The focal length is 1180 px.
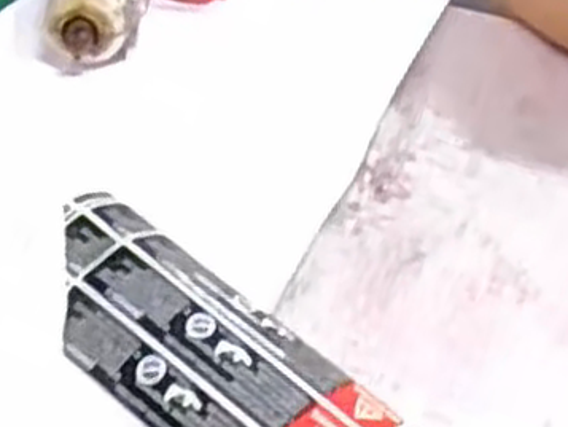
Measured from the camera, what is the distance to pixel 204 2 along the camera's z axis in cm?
65.2

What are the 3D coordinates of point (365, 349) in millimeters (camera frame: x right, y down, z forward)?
(29, 49, 426)

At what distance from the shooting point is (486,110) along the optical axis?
22.57 inches

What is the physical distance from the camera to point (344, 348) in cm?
42.5

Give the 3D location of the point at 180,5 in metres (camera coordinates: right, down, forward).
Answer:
(-0.057, -0.113, 0.646)

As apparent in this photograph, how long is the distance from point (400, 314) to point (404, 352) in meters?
0.018

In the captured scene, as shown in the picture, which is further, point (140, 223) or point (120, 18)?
point (120, 18)

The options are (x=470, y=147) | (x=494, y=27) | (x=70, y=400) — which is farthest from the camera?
(x=494, y=27)

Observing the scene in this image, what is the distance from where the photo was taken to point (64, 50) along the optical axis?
0.582m

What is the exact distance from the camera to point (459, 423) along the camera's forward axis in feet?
1.328

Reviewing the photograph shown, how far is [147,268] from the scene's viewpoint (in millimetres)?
424

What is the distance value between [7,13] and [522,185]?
28.6cm

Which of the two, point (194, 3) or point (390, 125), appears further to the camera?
point (194, 3)

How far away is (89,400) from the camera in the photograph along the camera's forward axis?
0.396 m

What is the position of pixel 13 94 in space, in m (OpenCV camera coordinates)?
(-0.122, -0.053, 0.527)

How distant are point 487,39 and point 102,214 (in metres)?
0.273

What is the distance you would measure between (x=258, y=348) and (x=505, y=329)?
0.096 metres

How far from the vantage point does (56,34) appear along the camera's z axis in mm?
577

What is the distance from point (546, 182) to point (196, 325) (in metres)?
0.204

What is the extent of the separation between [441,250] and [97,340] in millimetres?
142

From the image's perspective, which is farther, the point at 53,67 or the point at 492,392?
the point at 53,67

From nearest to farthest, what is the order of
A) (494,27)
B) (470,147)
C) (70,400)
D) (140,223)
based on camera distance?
(70,400) → (140,223) → (470,147) → (494,27)

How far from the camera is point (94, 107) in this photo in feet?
1.810
